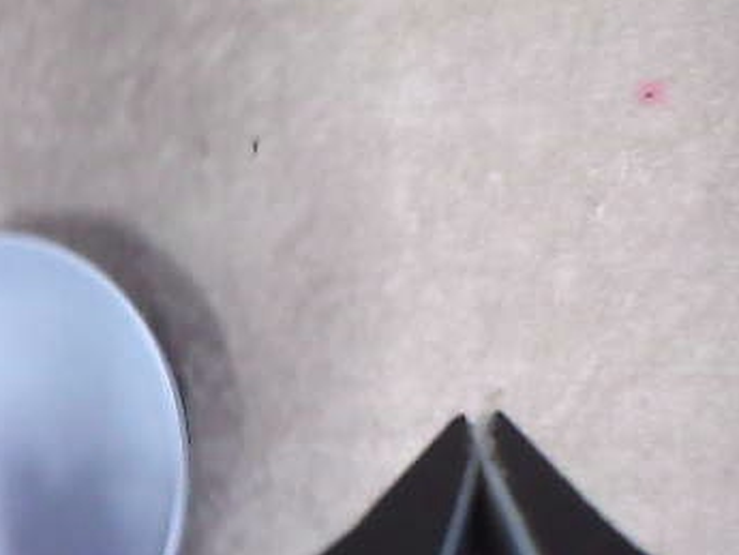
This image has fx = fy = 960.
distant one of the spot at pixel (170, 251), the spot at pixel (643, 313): spot at pixel (170, 251)
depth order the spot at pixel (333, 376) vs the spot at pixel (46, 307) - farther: spot at pixel (46, 307)
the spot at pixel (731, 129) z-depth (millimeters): 313
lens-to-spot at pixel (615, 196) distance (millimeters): 328
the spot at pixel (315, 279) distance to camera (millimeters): 377
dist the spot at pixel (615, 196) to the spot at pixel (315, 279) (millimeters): 120
